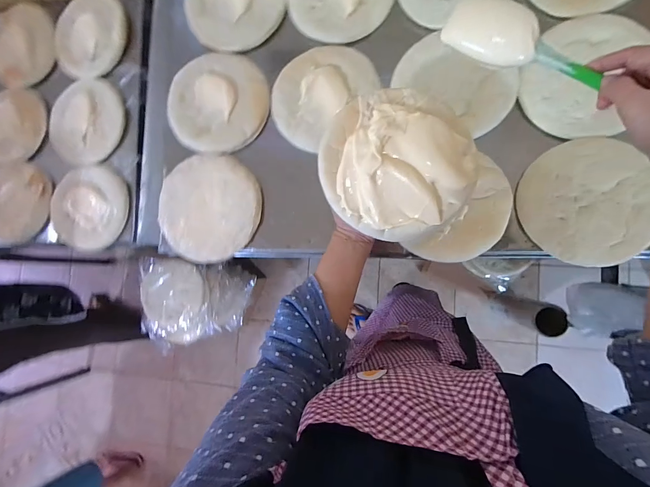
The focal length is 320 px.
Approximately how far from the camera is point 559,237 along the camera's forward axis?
504mm

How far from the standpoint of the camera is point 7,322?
83.8 cm

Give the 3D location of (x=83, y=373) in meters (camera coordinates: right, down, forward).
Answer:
(-1.217, 0.660, 1.623)

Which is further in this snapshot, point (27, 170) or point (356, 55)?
point (27, 170)

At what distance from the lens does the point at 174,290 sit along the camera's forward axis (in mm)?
966

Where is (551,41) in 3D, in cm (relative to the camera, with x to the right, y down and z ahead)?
(38.6, -34.5, 54.9)

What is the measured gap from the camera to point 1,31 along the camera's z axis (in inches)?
32.75

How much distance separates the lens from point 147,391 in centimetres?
152.8

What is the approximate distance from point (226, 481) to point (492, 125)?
61.5 centimetres

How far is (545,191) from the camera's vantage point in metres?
0.518

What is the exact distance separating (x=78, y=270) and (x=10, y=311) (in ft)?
2.614

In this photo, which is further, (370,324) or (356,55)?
(370,324)

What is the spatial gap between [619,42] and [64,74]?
1139mm

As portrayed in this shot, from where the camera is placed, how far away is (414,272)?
4.257 feet

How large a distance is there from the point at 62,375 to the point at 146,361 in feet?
1.207

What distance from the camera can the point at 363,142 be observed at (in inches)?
16.00

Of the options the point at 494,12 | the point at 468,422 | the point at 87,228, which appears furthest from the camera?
the point at 87,228

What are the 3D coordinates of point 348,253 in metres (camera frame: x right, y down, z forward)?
(0.031, 0.013, 0.422)

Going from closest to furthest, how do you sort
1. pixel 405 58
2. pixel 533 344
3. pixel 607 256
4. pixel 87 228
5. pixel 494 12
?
pixel 494 12 → pixel 607 256 → pixel 405 58 → pixel 87 228 → pixel 533 344

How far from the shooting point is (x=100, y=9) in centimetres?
78.3

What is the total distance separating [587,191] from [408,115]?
33.1 centimetres

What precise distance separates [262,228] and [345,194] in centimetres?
25.2
